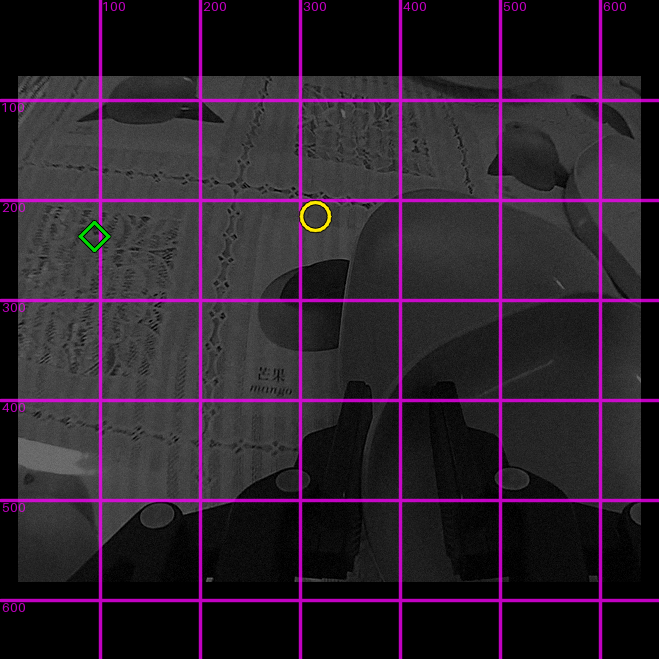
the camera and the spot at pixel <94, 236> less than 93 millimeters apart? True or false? false
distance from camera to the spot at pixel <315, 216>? The depth is 208 millimeters.
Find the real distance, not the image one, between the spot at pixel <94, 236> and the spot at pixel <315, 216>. Looks like 107 millimeters.
